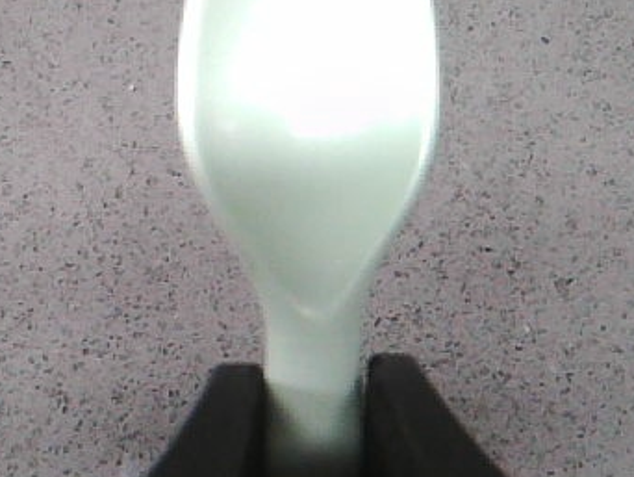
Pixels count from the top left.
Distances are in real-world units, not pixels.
straight-line distance the spot at x=0, y=377 to the spot at x=208, y=333: 7.8 centimetres
the spot at x=67, y=459 distance to camera: 33.9 centimetres
which farther the spot at x=225, y=17 vs the spot at x=0, y=377: The spot at x=0, y=377
3D distance between the spot at x=225, y=17 and the spot at x=106, y=221: 26.7 centimetres
straight-line distance the spot at x=67, y=459 to the spot at x=115, y=281: 6.7 centimetres
camera-to-spot at x=115, y=281 distance: 35.8 centimetres
